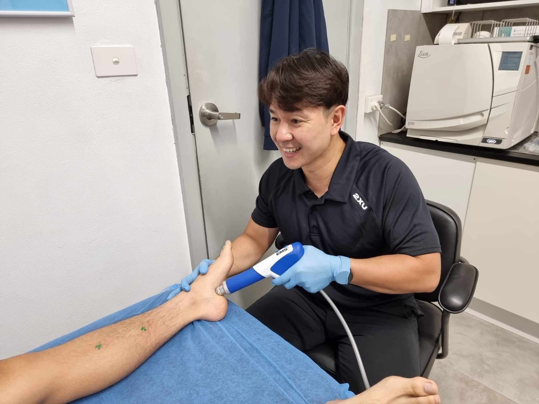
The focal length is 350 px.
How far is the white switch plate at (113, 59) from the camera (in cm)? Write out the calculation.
Opposite edges: (92, 61), (136, 61)
True span ~ 12.4 cm
Span in pixels = 136 - 92 = 44 px
Depth = focal length * true span / span in pixels = 350 * 12.4 / 44 = 98.6 cm
